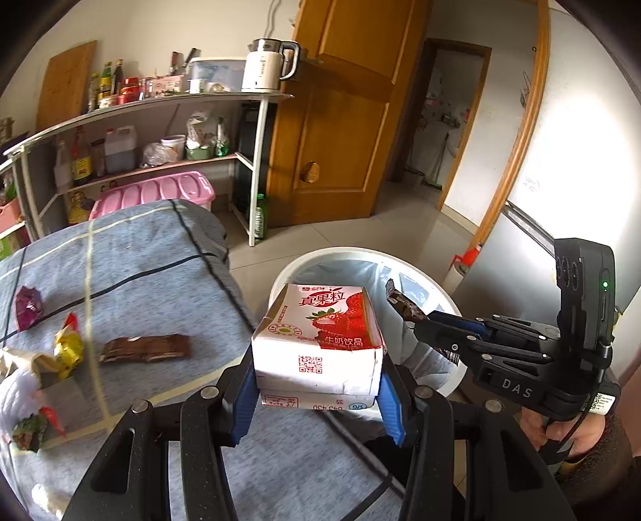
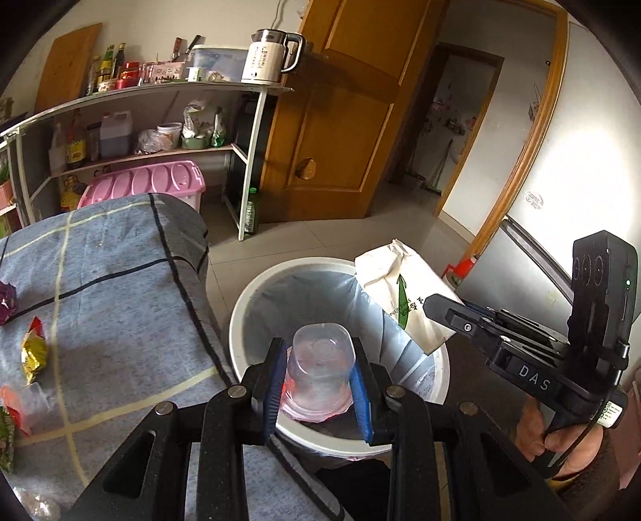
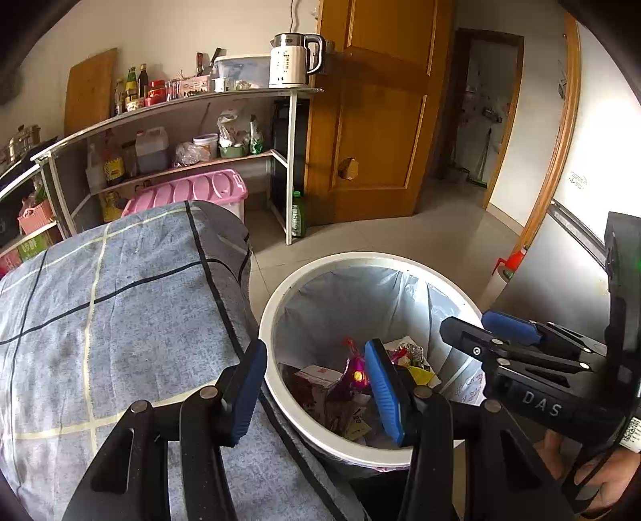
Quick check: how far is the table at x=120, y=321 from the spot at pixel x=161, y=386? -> Straight line: 95 millimeters.
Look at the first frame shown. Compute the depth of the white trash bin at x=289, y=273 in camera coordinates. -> Approximately 290 millimeters.
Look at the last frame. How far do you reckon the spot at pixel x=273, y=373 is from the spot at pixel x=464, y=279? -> Around 1256 millimeters.
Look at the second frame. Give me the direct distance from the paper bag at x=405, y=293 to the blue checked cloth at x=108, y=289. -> It's about 290 millimeters.
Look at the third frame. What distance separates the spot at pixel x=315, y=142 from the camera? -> 1021 millimeters or so.
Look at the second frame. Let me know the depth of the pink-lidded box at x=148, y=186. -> Its depth is about 726 millimeters.
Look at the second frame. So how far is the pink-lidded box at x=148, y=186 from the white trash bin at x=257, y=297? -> approx 830 millimeters
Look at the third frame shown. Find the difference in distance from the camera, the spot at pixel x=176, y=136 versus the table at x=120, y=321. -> Something like 749 millimeters.
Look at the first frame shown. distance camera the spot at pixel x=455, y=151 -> About 2856 millimeters.
